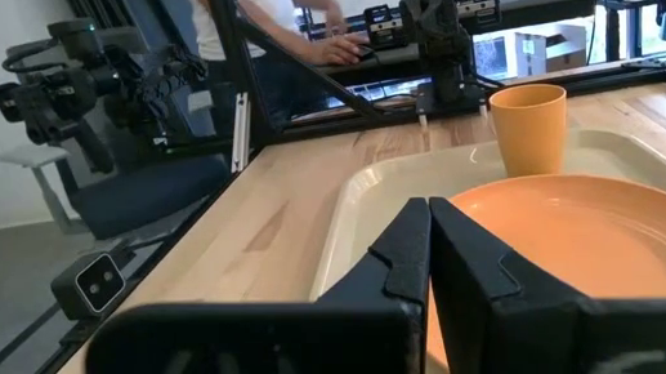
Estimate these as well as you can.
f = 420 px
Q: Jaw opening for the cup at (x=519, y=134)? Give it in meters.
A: Around 0.073 m, I'd say.
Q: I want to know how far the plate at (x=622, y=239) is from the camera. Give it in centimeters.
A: I'd estimate 35.4 cm.
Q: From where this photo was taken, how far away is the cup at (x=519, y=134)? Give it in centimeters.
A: Depth: 44.2 cm.
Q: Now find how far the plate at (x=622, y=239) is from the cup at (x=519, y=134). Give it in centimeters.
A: 14.0 cm or so.
